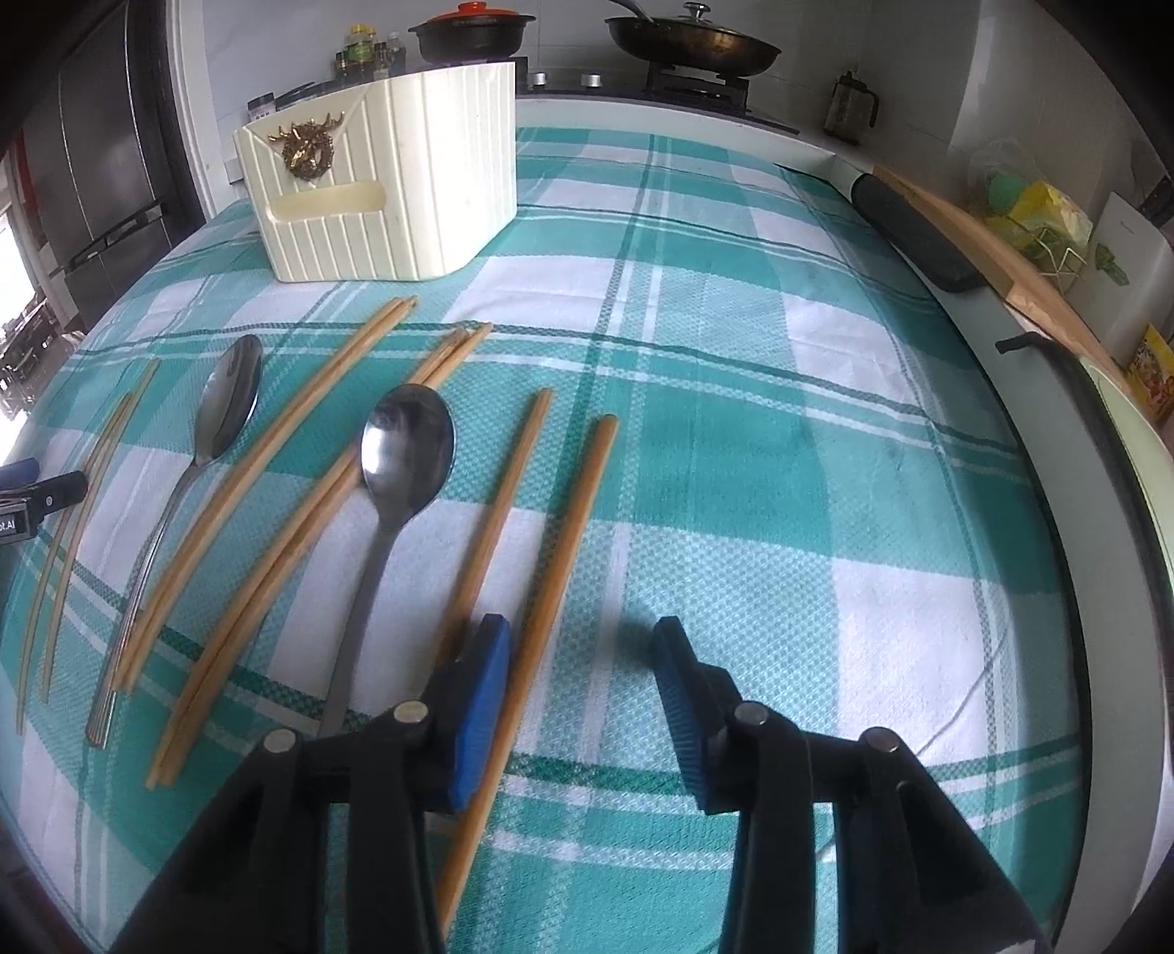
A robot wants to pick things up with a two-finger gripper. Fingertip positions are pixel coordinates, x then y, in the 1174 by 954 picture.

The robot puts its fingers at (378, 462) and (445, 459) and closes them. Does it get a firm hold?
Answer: No

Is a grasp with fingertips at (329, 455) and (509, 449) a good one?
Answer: Yes

